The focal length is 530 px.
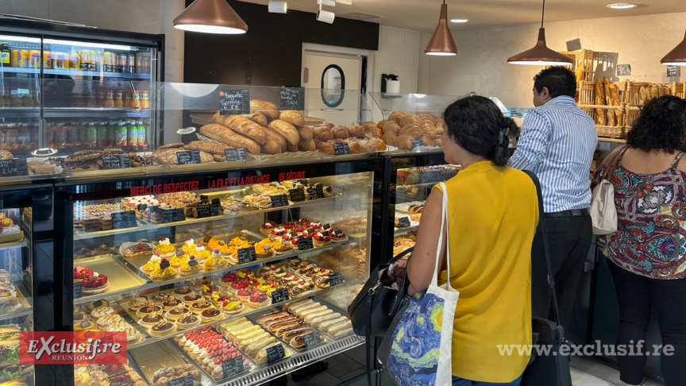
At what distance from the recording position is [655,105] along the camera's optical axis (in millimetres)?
2736

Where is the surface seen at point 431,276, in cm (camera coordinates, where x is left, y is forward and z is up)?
(-26, 159, -25)

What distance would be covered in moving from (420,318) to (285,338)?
125cm

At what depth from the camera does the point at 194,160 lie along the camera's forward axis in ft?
7.16

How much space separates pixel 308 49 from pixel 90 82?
5.74 m

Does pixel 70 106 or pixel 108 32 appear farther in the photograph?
pixel 108 32

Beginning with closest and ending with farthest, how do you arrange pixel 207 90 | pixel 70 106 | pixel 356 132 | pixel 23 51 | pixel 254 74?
pixel 70 106, pixel 207 90, pixel 356 132, pixel 23 51, pixel 254 74

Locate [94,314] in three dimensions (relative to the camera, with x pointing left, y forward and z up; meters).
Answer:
(1.07, 2.28, -0.52)

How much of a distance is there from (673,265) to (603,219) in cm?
40

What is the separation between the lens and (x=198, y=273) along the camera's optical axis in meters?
2.50

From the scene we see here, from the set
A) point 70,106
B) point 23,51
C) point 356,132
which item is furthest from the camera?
point 23,51

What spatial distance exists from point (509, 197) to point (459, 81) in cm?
717

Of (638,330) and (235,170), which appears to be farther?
(638,330)

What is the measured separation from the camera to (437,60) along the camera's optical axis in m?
8.77

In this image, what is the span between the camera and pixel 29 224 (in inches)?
70.5

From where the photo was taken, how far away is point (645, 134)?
2707mm

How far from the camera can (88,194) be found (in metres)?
1.85

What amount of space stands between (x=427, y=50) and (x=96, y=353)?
9.94ft

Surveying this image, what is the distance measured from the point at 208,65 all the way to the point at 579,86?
14.5 ft

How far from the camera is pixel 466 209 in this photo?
5.15ft

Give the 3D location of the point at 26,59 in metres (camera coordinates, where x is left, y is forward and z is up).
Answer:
(2.60, 4.37, 1.09)

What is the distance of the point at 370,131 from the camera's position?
2.87m

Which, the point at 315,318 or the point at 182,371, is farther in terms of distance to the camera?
the point at 315,318
